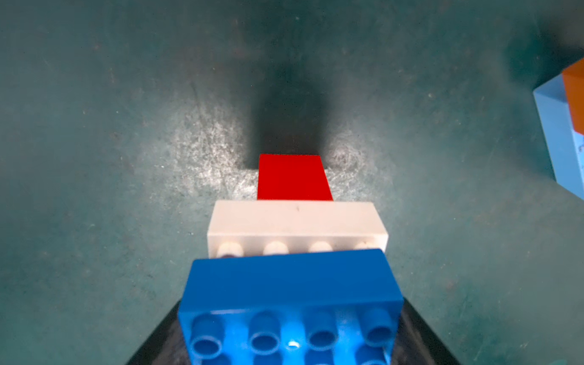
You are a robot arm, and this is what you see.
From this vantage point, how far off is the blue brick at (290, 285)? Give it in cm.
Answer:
~8.2 cm.
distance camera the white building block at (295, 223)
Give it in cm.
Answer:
~10.3 cm.
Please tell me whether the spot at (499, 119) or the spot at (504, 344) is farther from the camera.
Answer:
The spot at (504, 344).
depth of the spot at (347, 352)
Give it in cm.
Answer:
~8.9 cm.
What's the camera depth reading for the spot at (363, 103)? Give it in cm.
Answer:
~13.5 cm.
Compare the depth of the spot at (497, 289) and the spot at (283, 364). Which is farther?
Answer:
The spot at (497, 289).
